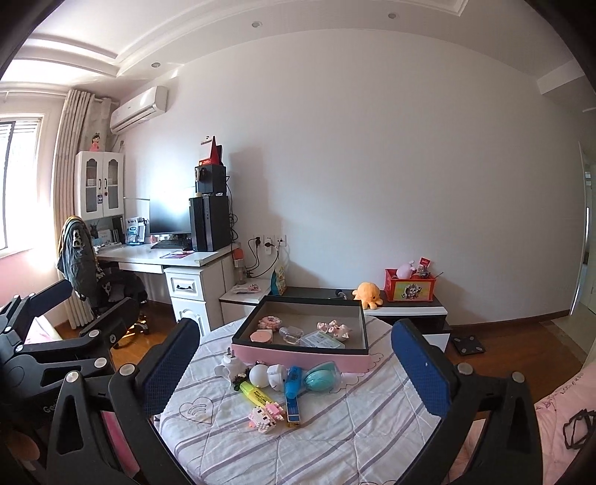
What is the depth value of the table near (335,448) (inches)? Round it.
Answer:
9
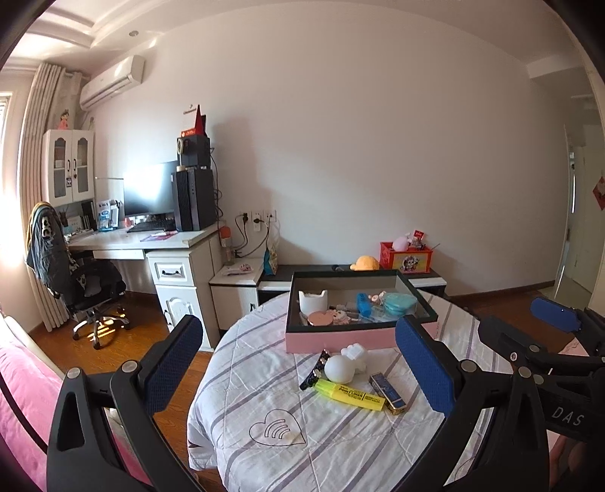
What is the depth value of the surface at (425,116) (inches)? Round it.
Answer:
52
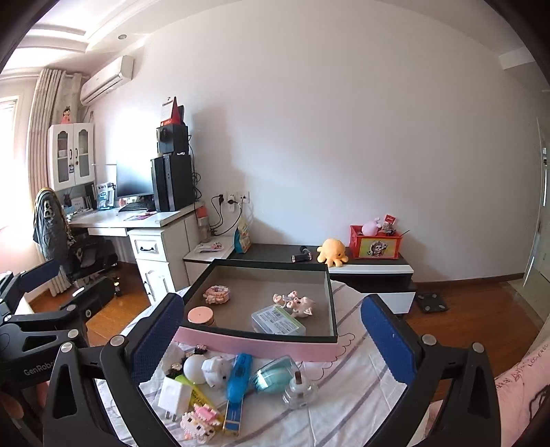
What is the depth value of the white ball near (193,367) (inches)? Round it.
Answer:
9
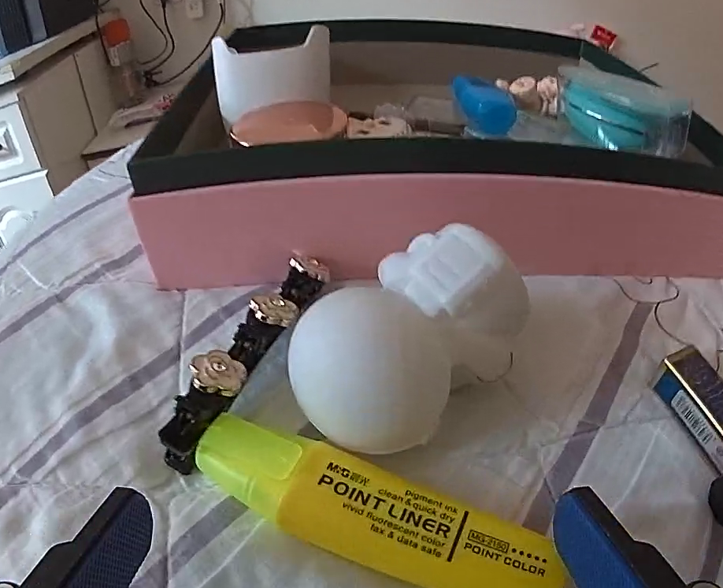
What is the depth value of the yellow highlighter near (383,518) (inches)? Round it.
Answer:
4
